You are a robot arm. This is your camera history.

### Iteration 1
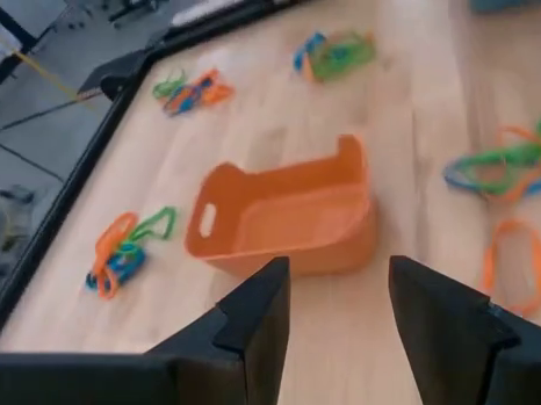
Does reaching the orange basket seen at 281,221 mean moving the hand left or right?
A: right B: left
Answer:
B

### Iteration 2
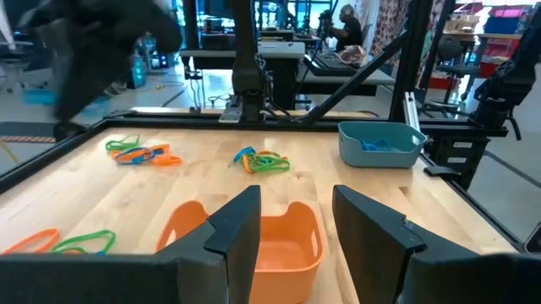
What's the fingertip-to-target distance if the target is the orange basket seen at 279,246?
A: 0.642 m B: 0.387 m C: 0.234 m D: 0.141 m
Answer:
C
